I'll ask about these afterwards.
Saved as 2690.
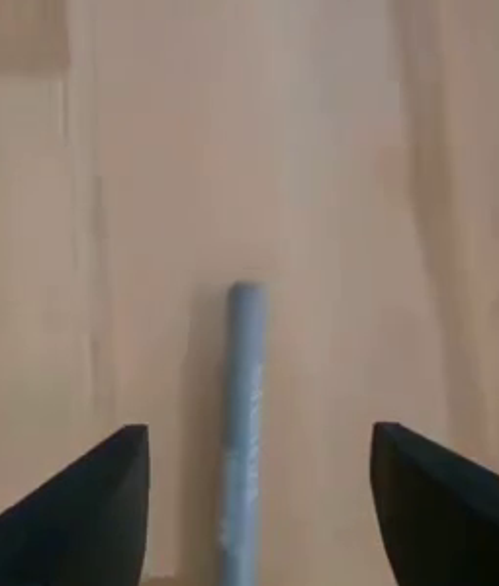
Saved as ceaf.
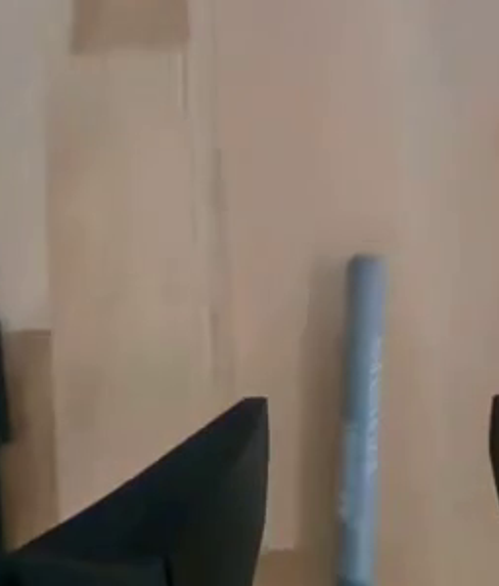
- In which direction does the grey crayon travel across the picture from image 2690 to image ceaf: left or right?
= right
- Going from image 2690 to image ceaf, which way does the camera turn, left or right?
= left
